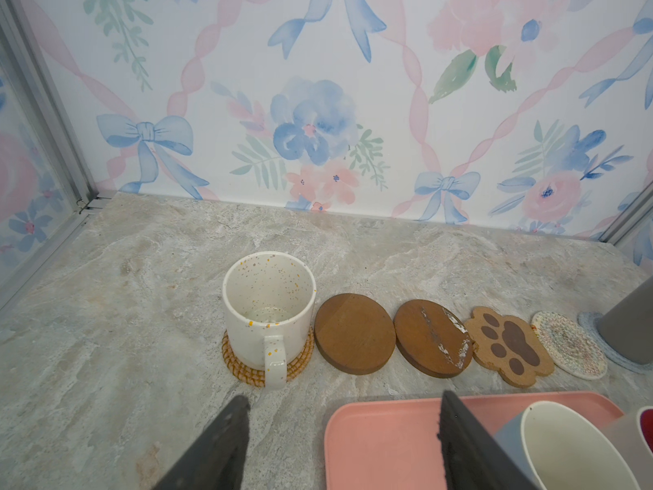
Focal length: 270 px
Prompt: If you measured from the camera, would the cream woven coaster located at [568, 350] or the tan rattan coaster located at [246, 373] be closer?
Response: The tan rattan coaster sits closer.

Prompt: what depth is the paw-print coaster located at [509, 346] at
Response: Its depth is about 37.6 cm.

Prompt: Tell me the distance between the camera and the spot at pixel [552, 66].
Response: Estimated at 45.4 cm.

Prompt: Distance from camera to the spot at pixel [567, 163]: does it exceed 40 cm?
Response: Yep

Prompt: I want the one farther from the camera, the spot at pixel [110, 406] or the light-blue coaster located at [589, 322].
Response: The light-blue coaster located at [589, 322] is farther.

